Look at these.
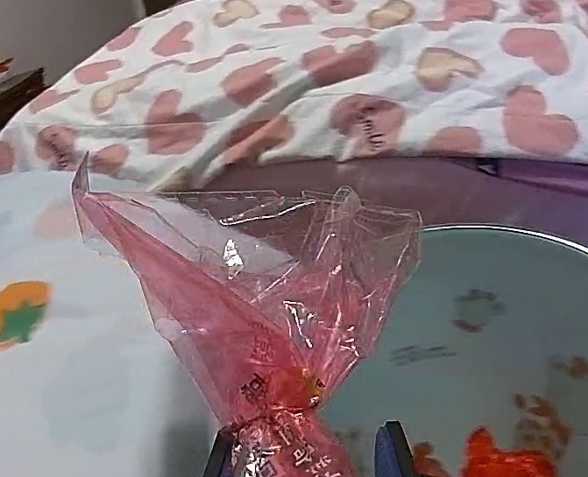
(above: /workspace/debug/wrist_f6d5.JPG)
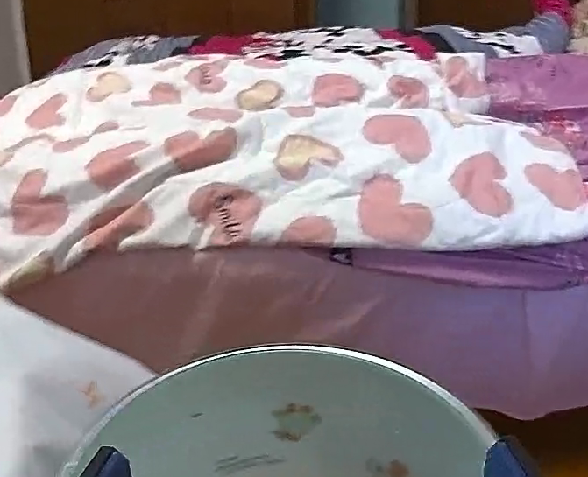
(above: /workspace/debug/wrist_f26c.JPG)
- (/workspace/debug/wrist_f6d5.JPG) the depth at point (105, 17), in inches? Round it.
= 141
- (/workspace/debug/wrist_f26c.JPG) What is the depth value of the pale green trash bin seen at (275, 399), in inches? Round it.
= 13
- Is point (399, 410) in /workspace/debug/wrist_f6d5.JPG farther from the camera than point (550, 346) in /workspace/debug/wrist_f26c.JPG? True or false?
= false
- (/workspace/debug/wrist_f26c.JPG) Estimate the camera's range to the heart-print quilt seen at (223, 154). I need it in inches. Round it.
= 33
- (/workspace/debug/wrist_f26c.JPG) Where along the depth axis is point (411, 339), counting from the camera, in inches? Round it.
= 31
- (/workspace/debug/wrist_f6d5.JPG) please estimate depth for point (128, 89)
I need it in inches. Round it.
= 36
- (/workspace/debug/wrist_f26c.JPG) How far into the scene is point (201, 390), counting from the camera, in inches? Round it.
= 12
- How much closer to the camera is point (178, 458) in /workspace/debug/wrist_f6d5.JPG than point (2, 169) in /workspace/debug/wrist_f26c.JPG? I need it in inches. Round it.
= 26
